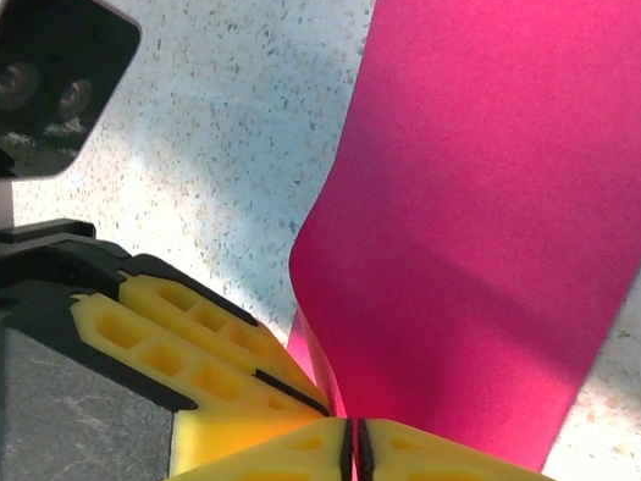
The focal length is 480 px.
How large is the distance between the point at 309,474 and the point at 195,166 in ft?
0.589

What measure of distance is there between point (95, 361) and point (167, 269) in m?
0.055

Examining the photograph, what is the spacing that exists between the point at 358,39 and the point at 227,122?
0.074 metres

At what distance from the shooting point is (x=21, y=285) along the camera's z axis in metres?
0.110

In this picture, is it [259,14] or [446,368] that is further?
[259,14]

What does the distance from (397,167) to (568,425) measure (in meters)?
0.082

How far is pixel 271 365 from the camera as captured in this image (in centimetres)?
12.3

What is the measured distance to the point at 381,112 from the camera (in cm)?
14.7

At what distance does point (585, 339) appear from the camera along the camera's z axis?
0.342 feet

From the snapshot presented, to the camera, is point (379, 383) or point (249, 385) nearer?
point (249, 385)

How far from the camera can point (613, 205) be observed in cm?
10.1

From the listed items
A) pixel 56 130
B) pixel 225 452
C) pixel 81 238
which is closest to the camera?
pixel 225 452

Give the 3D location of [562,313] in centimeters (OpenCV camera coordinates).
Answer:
(5.7, 1.7, 10.8)

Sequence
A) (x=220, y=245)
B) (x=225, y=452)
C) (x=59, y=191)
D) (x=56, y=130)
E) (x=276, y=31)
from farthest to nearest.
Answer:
(x=59, y=191)
(x=220, y=245)
(x=276, y=31)
(x=56, y=130)
(x=225, y=452)

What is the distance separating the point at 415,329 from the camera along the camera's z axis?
0.452 ft

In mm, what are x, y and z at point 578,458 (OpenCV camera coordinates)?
(60, 51, 105)

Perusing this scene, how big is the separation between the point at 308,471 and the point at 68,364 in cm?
4.9

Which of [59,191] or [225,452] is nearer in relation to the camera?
[225,452]

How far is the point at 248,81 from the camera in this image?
194mm

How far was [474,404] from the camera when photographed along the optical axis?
12.4 cm

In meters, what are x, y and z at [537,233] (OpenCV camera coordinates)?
(0.052, -0.002, 0.112)

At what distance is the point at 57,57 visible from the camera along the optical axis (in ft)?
0.332
